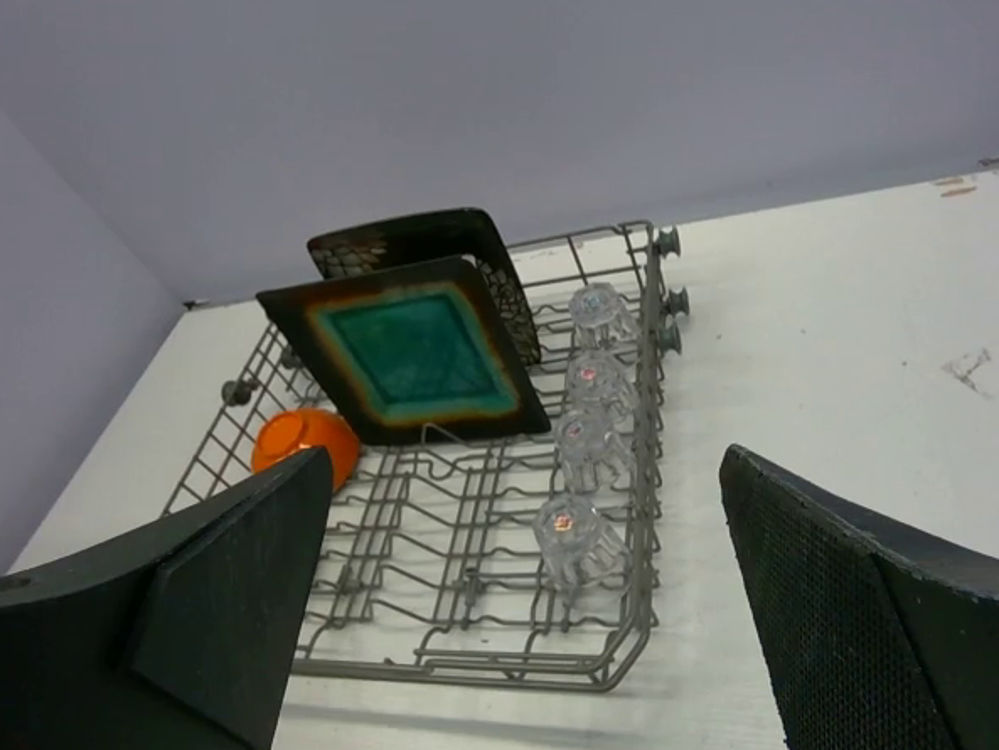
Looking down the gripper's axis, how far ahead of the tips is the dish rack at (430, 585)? 12.9 cm
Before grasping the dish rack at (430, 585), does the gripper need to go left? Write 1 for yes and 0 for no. 1
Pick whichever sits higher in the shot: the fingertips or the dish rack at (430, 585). the fingertips
